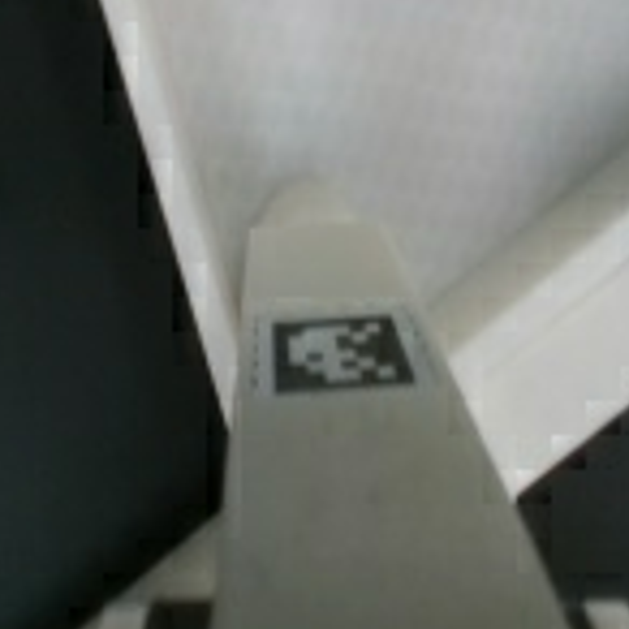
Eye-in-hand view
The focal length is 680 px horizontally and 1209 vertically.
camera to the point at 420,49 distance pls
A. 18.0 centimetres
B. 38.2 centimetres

A

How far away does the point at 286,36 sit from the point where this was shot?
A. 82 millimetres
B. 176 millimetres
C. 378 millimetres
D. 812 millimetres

B

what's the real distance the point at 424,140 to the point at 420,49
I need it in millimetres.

14 millimetres

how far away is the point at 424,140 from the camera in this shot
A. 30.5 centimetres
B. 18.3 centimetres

B

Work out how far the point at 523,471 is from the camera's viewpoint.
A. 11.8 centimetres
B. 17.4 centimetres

B

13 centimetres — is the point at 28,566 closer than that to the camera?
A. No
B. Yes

A

